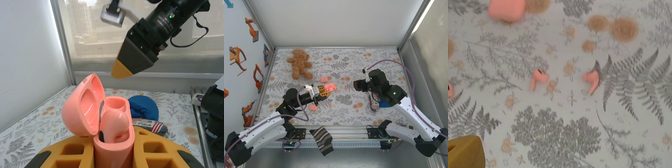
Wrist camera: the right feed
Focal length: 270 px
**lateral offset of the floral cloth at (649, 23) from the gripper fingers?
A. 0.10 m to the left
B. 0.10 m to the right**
B

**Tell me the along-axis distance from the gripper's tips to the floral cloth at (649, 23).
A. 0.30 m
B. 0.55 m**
A

